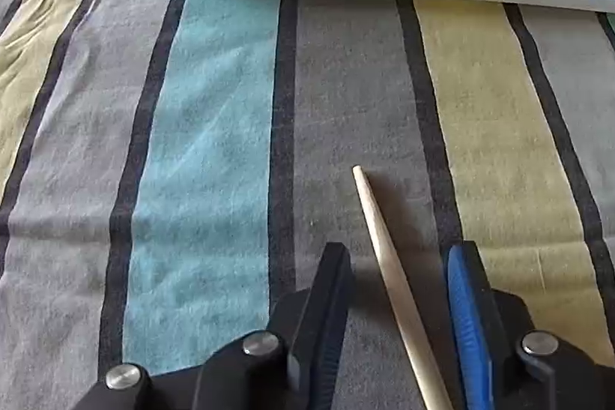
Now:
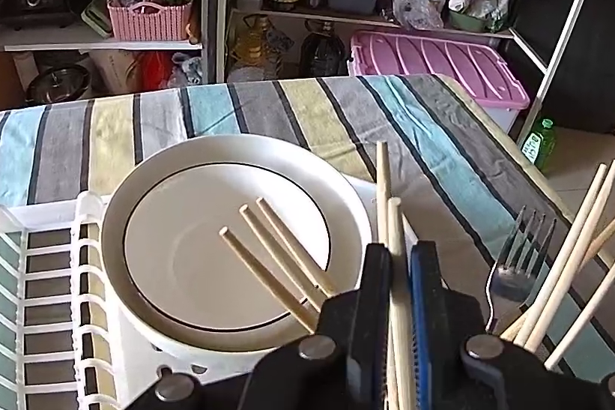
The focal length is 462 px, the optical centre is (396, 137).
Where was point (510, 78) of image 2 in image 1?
out of view
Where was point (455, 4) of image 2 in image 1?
out of view
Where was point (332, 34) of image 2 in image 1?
out of view
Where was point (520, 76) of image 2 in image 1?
out of view
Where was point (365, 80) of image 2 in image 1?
out of view
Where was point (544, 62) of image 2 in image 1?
out of view
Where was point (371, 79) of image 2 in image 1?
out of view
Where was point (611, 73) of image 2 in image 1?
out of view
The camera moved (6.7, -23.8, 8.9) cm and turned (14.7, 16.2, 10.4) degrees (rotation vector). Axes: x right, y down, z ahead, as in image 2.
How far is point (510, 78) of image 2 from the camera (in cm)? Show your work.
Same point in image 1: out of view, so can't triangulate
Estimated depth: about 147.5 cm
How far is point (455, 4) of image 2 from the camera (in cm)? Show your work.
Same point in image 1: out of view, so can't triangulate
Estimated depth: about 149.6 cm
